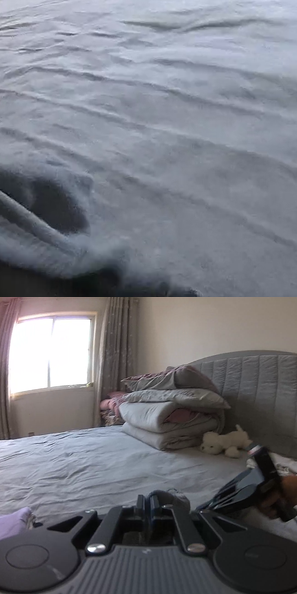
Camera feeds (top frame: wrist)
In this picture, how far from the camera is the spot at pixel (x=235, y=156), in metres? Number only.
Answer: 0.272
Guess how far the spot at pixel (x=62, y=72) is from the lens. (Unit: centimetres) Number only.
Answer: 46.4
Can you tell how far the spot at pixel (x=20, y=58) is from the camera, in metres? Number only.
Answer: 0.551
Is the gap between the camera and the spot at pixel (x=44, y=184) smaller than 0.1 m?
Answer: nope
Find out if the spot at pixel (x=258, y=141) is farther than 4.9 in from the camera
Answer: yep
